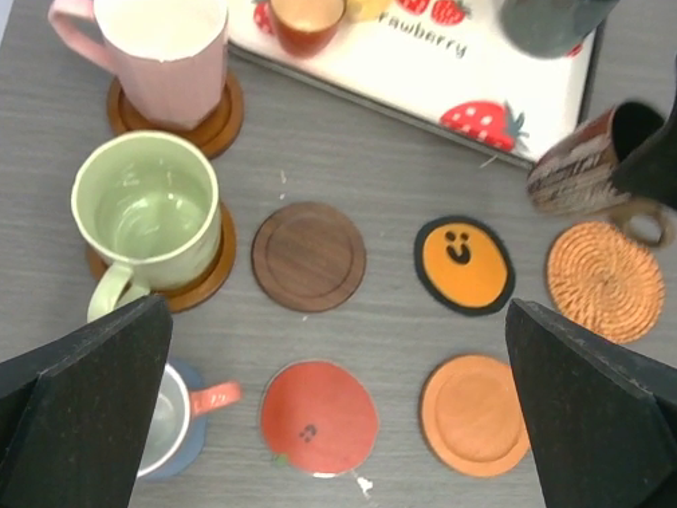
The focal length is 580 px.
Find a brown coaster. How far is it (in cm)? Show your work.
Location: (310, 254)
Opposite edges: (252, 257), (365, 257)
Size in pixels = 365 − 252 = 113 px
True size ≈ 8.8 cm
Distance from the camera = focal length × true size ÷ size in pixels = 580 × 8.8 ÷ 113 = 45.2 cm
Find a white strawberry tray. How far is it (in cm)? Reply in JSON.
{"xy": [428, 63], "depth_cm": 53.9}
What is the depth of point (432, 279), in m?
0.471
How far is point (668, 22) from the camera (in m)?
0.614
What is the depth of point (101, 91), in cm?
47.7
